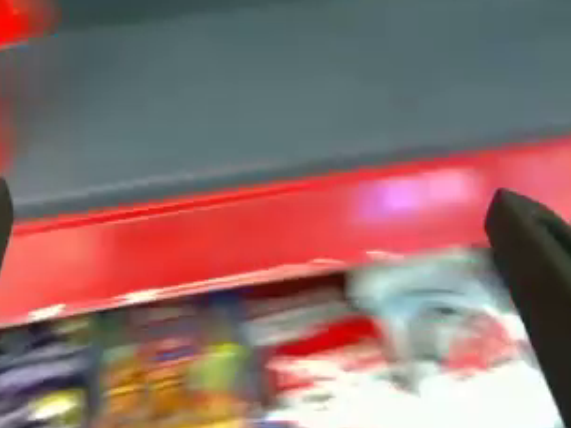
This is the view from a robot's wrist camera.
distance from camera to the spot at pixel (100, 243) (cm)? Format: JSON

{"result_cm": 23}

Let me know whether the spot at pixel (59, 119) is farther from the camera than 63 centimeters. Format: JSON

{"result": false}

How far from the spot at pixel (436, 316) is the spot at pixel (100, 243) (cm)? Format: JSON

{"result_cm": 47}

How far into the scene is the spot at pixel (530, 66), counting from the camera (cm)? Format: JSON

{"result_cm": 30}

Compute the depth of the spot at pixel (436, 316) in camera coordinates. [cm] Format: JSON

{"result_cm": 64}

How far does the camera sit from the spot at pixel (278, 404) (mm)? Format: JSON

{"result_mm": 583}

